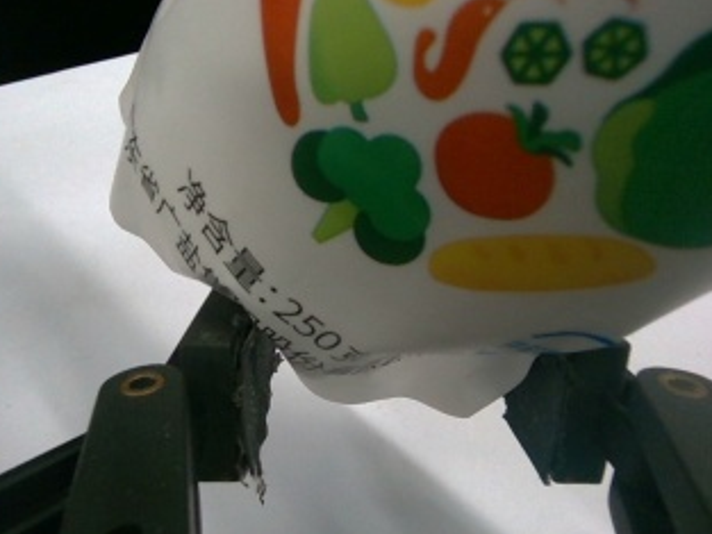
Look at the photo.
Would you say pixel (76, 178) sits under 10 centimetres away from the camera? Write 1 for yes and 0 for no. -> 0
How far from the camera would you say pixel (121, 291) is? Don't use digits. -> eighteen centimetres
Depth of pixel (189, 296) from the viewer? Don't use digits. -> eighteen centimetres
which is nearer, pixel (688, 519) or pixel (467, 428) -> pixel (688, 519)
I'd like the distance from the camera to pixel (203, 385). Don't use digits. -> seven centimetres
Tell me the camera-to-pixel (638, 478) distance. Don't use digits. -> seven centimetres
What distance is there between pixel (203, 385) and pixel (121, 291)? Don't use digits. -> twelve centimetres
